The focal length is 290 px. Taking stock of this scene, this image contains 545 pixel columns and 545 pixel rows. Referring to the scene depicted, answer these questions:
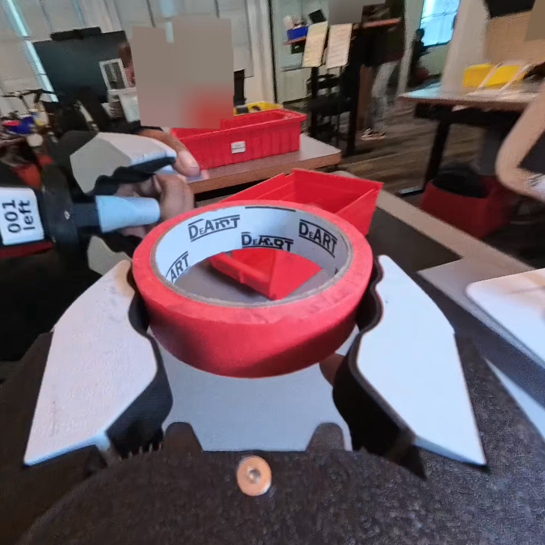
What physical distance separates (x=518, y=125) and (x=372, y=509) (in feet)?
1.577

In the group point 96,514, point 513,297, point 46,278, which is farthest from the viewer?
point 513,297

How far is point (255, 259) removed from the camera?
548 millimetres

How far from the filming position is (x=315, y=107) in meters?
3.520

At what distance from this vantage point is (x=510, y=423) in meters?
0.064

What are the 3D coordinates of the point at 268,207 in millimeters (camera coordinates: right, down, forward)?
(-3, -34, 149)

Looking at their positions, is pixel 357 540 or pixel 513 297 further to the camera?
pixel 513 297

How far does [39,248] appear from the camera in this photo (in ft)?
2.591

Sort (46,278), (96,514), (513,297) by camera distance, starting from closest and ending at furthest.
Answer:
(96,514), (46,278), (513,297)

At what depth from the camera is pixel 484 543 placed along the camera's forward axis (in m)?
0.045

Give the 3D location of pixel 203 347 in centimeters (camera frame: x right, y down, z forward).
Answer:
(-2.2, 2.4, 8.9)

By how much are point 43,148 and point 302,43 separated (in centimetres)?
362.1

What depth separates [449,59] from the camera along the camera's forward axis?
14.123 feet

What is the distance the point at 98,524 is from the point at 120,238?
174 mm

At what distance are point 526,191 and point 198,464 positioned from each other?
45.1cm

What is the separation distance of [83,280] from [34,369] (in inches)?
12.17

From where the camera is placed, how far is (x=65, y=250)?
205 mm

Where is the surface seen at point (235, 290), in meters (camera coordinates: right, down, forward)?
(-0.066, 0.031, 0.480)

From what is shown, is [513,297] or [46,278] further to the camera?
[513,297]

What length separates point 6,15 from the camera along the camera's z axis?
14.919 feet

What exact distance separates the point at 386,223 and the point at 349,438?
458mm

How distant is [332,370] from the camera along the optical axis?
0.303 m

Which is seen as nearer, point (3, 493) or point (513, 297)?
point (3, 493)
